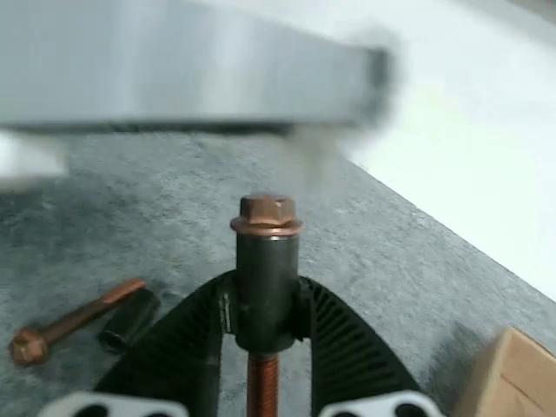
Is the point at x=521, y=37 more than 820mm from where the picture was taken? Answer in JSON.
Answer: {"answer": false}
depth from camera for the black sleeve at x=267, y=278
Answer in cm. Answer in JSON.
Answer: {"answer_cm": 11.5}
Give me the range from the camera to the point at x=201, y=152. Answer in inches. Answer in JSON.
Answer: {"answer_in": 15.0}
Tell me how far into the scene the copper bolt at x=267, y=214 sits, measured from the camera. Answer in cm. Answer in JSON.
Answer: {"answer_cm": 11.5}
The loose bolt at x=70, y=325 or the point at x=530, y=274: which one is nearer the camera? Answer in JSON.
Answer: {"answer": "loose bolt at x=70, y=325"}
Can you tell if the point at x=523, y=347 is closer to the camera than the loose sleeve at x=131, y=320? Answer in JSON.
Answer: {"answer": false}
